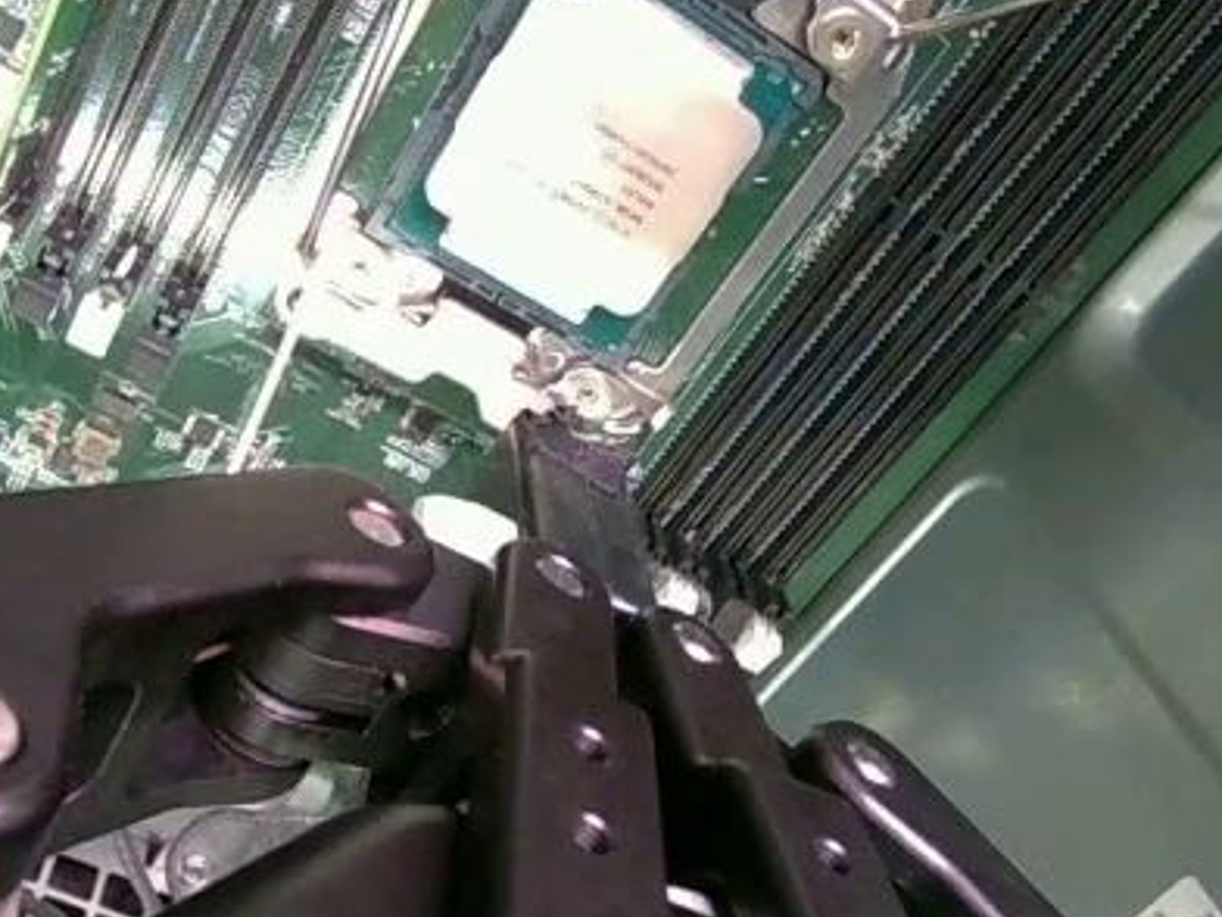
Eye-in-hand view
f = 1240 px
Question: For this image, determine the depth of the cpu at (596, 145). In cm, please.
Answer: The camera is separated from the cpu at (596, 145) by 19.2 centimetres.

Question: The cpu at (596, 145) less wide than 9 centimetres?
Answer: Yes.

